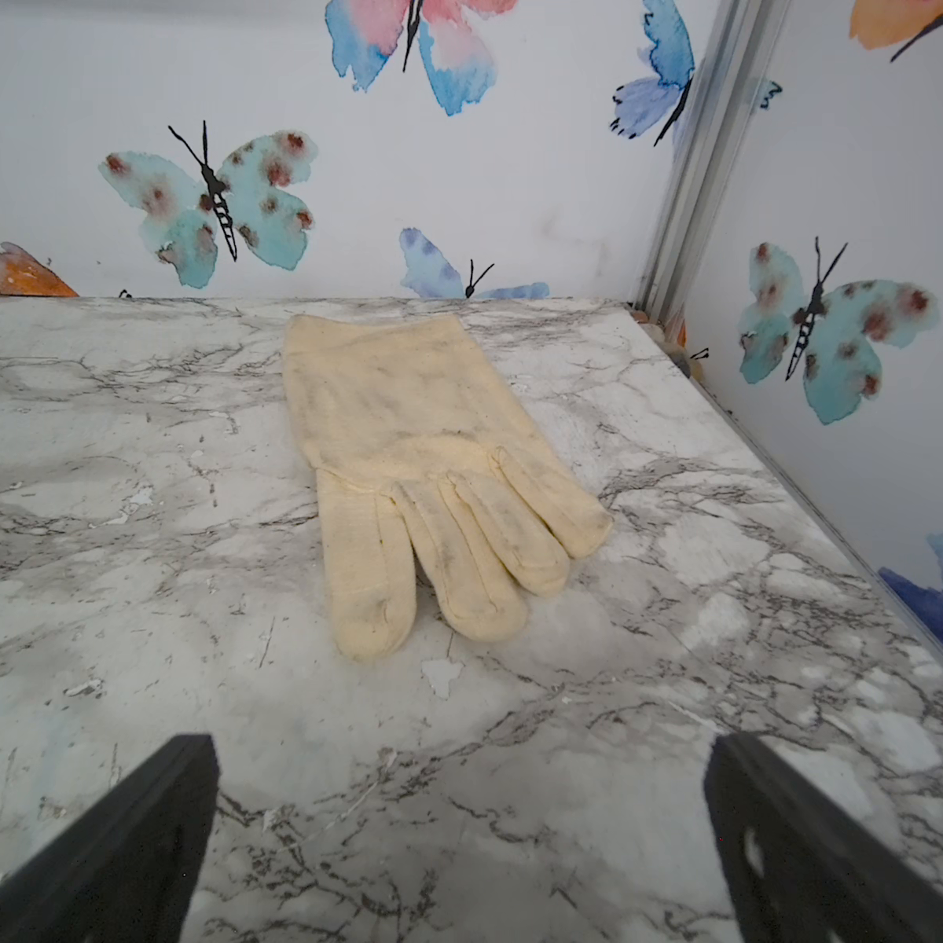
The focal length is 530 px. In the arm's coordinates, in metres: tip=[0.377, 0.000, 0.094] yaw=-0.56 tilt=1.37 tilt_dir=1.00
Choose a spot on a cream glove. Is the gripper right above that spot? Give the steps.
Cream glove: pixel (426, 473)
Spot straight below the gripper: (427, 917)
Error right in the image ≈ -0.008 m
Error up in the image ≈ 0.161 m
Image right, in the arm's axes = (cos(yaw), sin(yaw)) = (cos(-0.56), sin(-0.56)) = (0.847, -0.531)
Image up, in the arm's axes = (-sin(yaw), cos(yaw)) = (0.531, 0.847)
Move = error right * image right + error up * image up = -0.008 * (0.847, -0.531) + 0.161 * (0.531, 0.847) = (0.079, 0.141) m
Goal = tip + move = (0.377, 0.000) + (0.079, 0.141) = (0.456, 0.141) m
Distance to move = sqrt(0.079^2 + 0.141^2) = 0.162 m
Lined up (within 0.02 m)? 0.162 >= 0.02, so no
